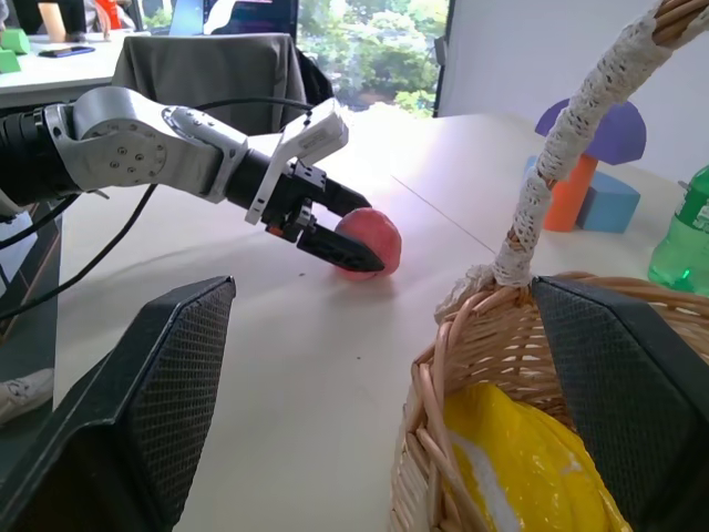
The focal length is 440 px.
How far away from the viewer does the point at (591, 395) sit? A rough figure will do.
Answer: The camera is 8 cm from the point at (591, 395).
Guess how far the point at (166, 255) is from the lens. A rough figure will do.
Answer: Estimated at 40 cm.
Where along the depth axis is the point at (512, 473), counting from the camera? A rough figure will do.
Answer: Around 19 cm.
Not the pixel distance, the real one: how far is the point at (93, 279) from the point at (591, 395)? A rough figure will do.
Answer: Around 38 cm.
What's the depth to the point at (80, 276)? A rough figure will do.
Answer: 37 cm from the camera.
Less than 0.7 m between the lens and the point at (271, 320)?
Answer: Yes
